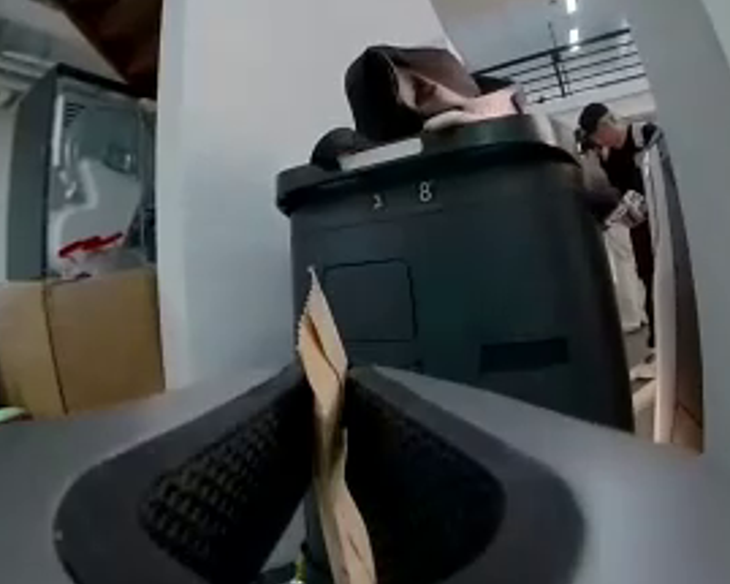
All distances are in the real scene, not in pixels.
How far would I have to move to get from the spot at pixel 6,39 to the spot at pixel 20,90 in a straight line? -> 44.3 centimetres
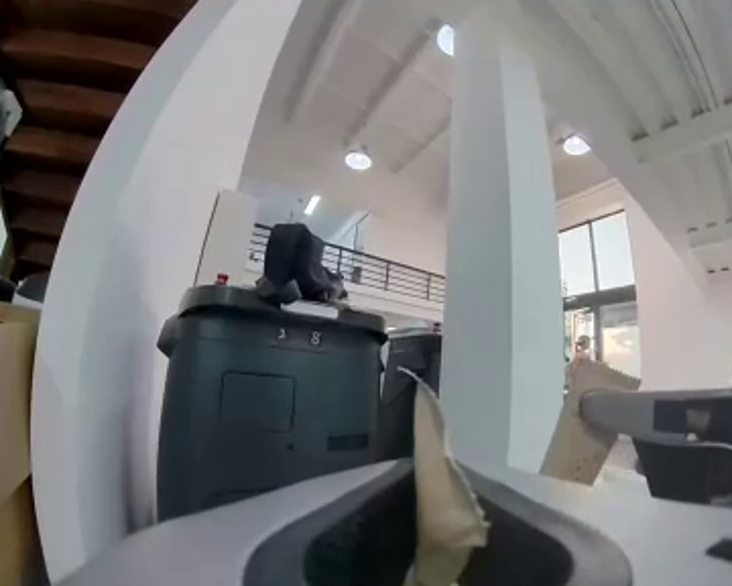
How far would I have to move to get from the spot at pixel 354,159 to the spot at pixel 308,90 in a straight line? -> 153.5 centimetres
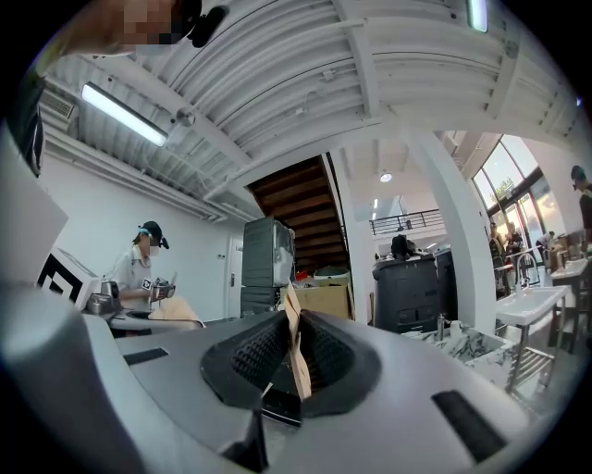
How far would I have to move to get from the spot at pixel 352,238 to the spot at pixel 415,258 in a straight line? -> 53.9 centimetres
